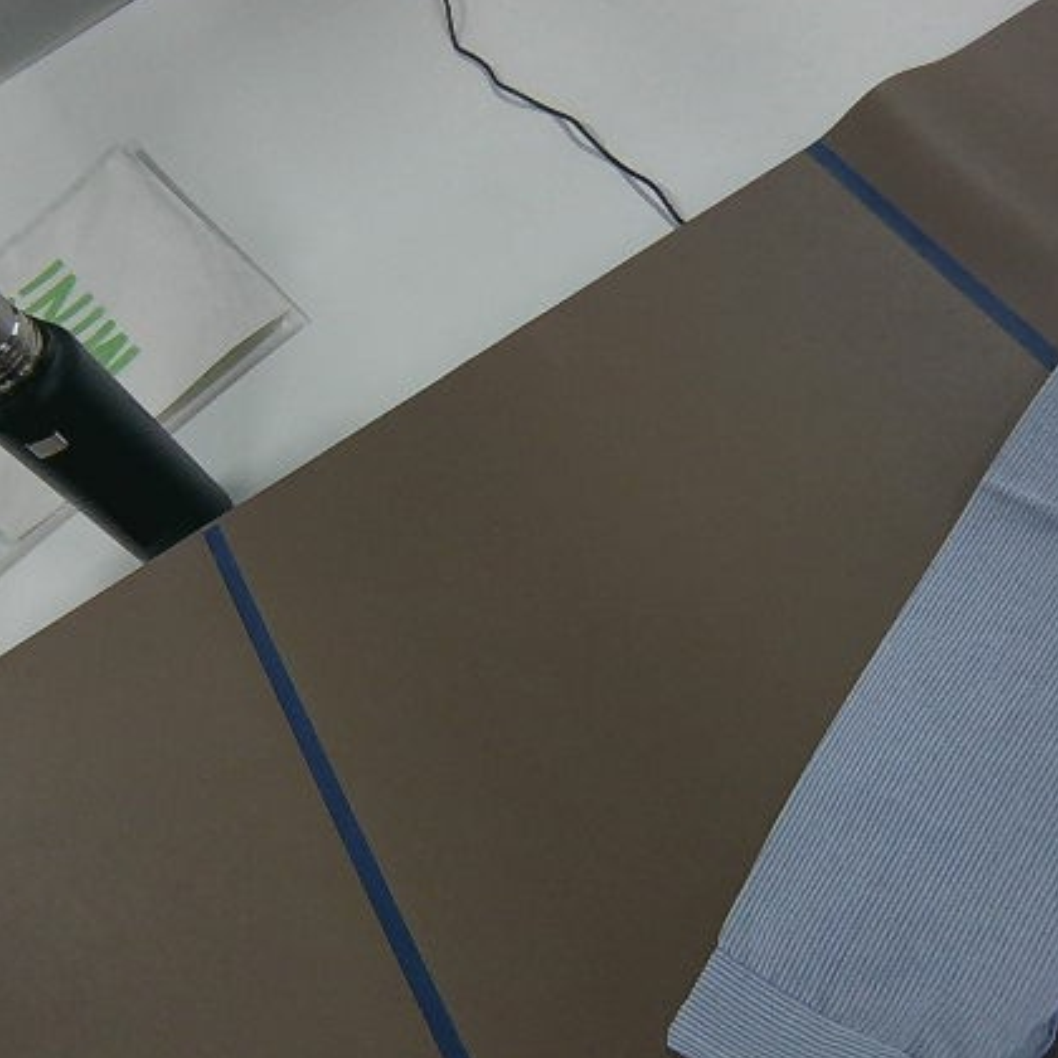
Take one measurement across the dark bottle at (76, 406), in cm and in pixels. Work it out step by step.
Physical size ≈ 7.1 cm
Endpoints: (21, 462), (110, 373)
Size in pixels = sqrt((110 - 21)^2 + (462 - 373)^2) = 126 px
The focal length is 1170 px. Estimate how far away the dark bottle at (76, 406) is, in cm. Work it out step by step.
Distance = focal length * physical size / size in pixels = 1170 * 7.1 / 126 = 65.9 cm
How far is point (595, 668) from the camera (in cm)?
55.1
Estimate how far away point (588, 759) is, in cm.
53.3
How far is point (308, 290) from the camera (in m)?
0.866
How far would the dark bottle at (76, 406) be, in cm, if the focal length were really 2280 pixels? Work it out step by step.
Distance = focal length * physical size / size in pixels = 2280 * 7.1 / 126 = 128.5 cm
